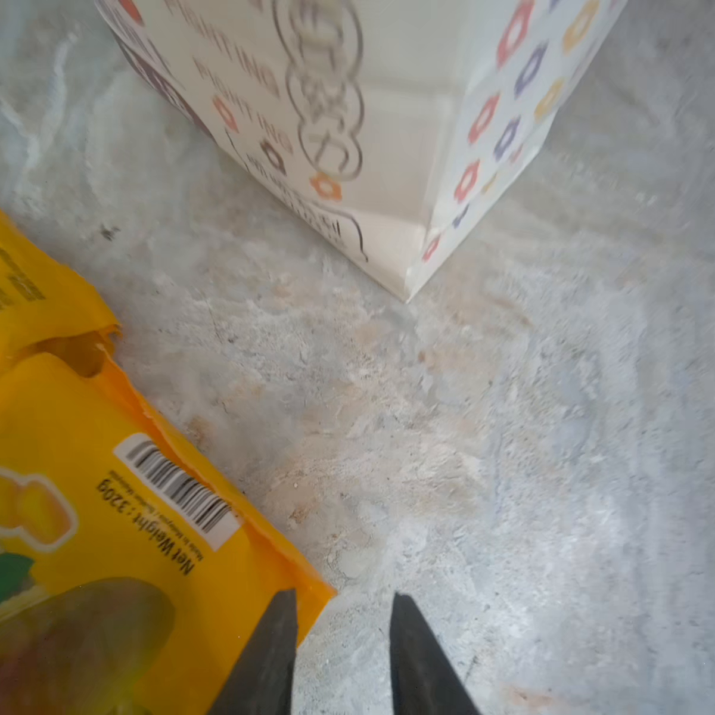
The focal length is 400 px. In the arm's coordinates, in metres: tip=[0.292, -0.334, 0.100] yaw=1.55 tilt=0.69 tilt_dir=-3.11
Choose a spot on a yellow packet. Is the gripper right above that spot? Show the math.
Yellow packet: pixel (49, 434)
Where the gripper would land: (345, 546)
Offset right in the image ~ -0.100 m
Offset up in the image ~ 0.043 m
Image right, in the arm's axes = (cos(yaw), sin(yaw)) = (cos(1.55), sin(1.55)) = (0.021, 1.000)
Image up, in the arm's axes = (-sin(yaw), cos(yaw)) = (-1.000, 0.021)
Move = offset right * image right + offset up * image up = -0.100 * (0.021, 1.000) + 0.043 * (-1.000, 0.021) = (-0.045, -0.099) m
New position = tip + move = (0.292, -0.334) + (-0.045, -0.099) = (0.247, -0.433) m
Length of the move = sqrt((-0.045)**2 + (-0.099)**2) = 0.109 m
Lined up (within 0.02 m)? 0.109 >= 0.02, so no
